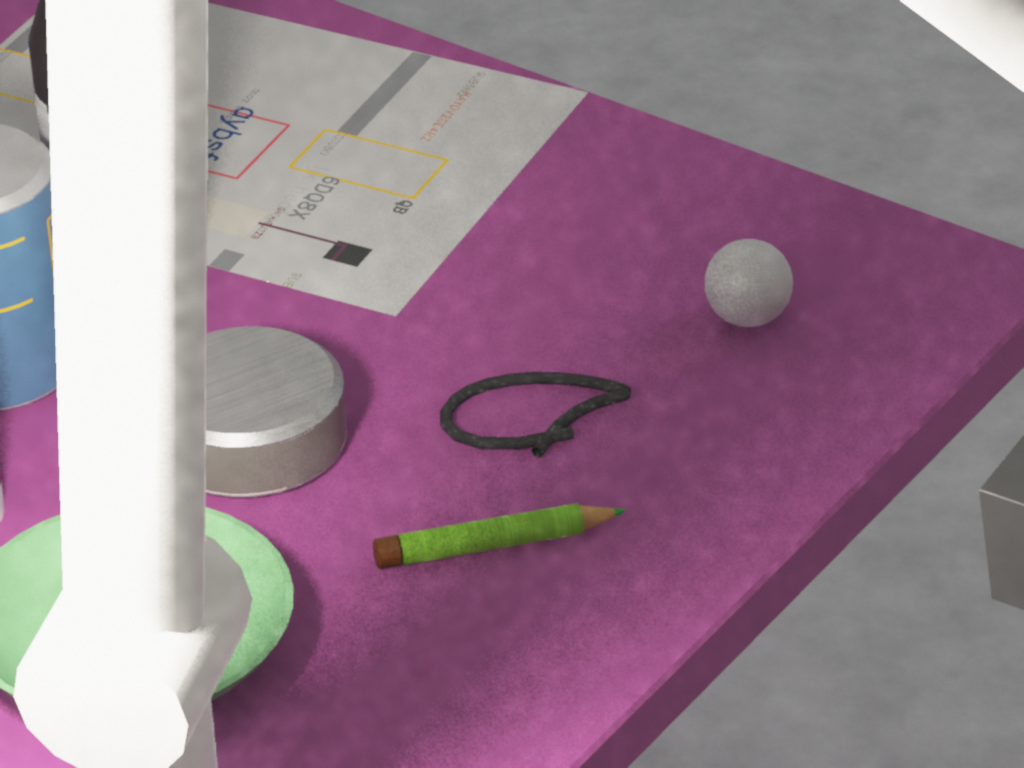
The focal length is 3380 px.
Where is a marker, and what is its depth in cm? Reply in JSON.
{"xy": [488, 534], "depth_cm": 140.1}
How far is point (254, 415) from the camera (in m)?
1.430
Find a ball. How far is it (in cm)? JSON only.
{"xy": [748, 282], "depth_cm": 150.6}
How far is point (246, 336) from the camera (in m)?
1.476
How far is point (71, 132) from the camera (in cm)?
100.6
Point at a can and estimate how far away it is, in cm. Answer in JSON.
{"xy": [270, 411], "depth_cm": 143.2}
